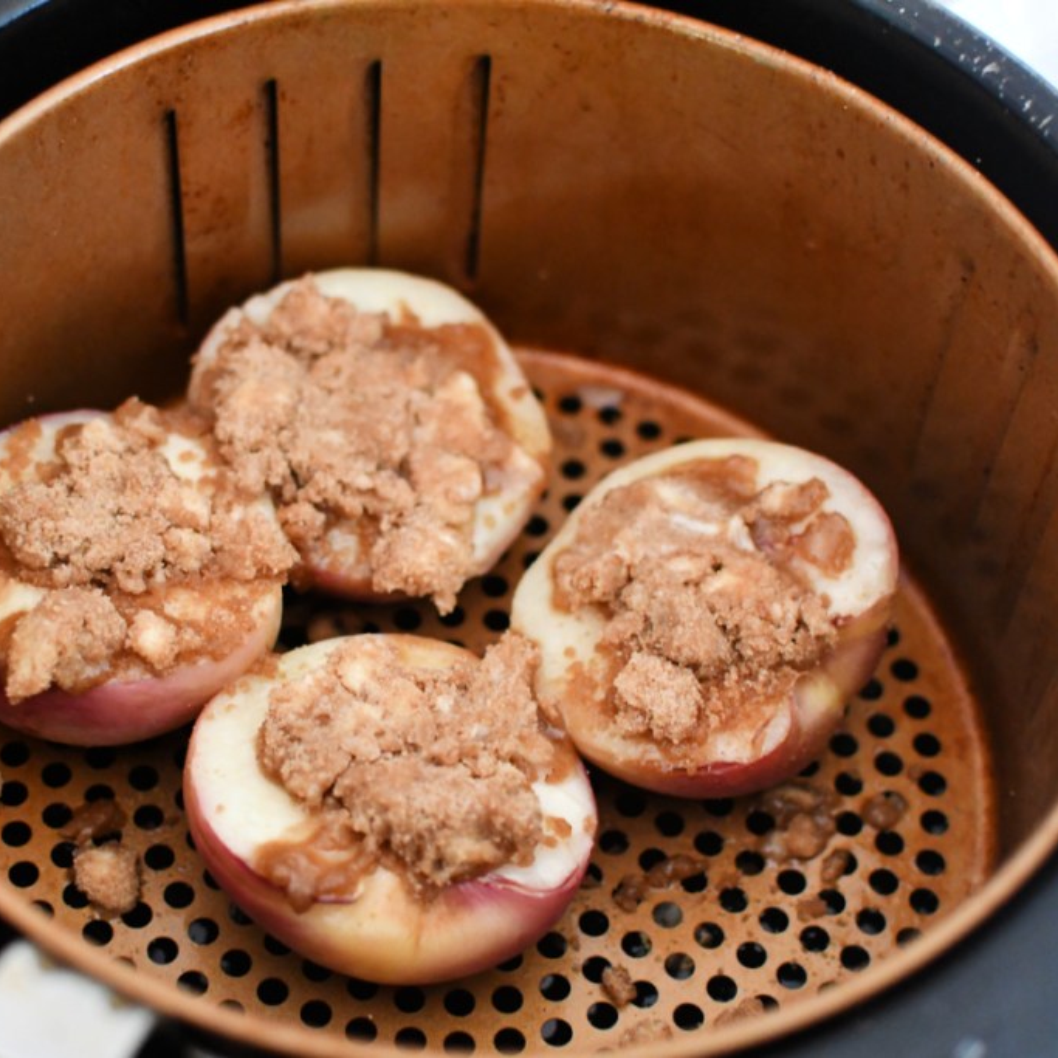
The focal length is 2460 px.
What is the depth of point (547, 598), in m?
0.470
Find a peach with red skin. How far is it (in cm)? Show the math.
Location: (383, 897)
Opposite edges: (186, 783), (535, 937)
Size in the image = √((535 - 186)² + (937 - 783)²) = 381 px
True size ≈ 6.6 cm
Distance from the camera = focal length × true size / size in the image = 2460 × 6.6 / 381 = 42.6 cm
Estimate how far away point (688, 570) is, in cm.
45.9
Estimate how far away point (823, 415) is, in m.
0.523
